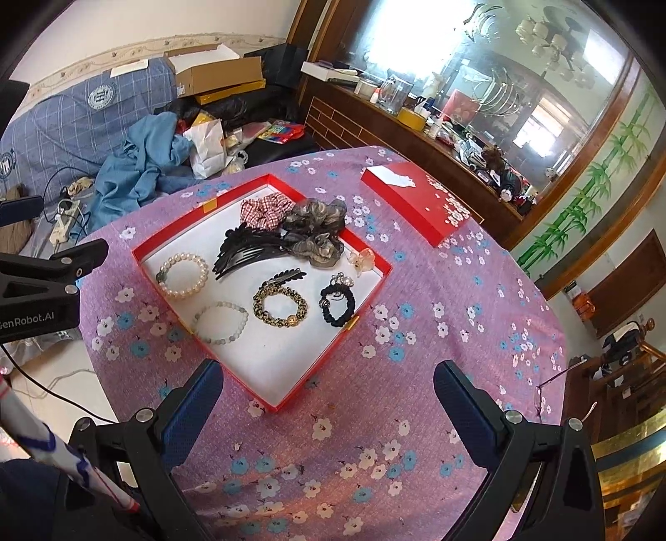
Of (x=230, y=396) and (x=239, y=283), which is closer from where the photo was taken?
(x=230, y=396)

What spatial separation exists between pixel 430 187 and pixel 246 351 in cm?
59.6

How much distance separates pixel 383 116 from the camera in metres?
0.81

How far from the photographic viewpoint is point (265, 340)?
28.2cm

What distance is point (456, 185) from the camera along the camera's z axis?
775mm

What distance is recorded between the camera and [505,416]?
6.2cm

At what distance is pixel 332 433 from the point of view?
0.822ft

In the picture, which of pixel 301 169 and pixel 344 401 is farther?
pixel 301 169

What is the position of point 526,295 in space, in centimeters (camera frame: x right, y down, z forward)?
(56.2, 2.2, 56.9)

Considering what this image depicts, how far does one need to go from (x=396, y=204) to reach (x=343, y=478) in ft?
1.67

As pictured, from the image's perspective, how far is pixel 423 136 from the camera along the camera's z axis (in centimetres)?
75.7

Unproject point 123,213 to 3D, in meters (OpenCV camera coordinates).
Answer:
(-0.702, -0.254, 0.639)

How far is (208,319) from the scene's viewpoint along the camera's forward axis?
0.892 feet

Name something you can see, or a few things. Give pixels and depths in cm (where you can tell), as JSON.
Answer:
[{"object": "gold chain bracelet", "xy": [280, 308]}, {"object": "black hair tie", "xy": [338, 306]}, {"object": "lid", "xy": [416, 204], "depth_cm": 51.6}, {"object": "pale bead bracelet", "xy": [221, 321]}, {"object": "pearl bracelet", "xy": [183, 277]}]

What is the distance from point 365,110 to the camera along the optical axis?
0.85 meters

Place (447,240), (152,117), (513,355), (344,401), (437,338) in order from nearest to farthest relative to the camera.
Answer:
(344,401) < (437,338) < (513,355) < (447,240) < (152,117)

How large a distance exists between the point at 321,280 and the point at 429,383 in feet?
0.69

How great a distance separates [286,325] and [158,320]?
15.6 cm
